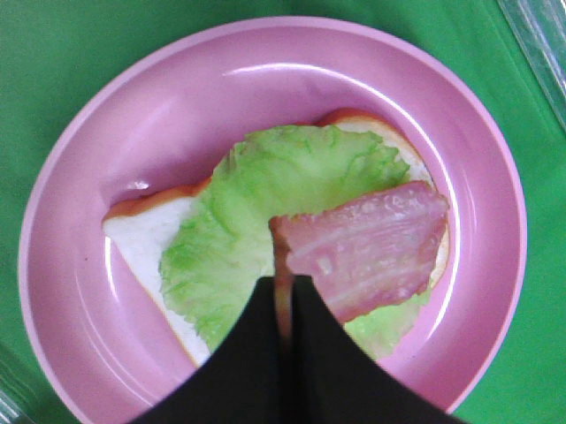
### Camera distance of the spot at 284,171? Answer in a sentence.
Measured from the camera, the spot at 284,171 is 0.174 m away.

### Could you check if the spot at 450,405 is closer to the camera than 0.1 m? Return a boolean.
False

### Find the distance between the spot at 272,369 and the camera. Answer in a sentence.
The camera sees the spot at 272,369 at a depth of 0.074 m.

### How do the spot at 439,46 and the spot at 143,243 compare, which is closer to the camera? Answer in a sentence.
In the comparison between the spot at 439,46 and the spot at 143,243, the closer to the camera is the spot at 143,243.

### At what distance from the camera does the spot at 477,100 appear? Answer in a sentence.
The photo places the spot at 477,100 at a depth of 0.175 m.

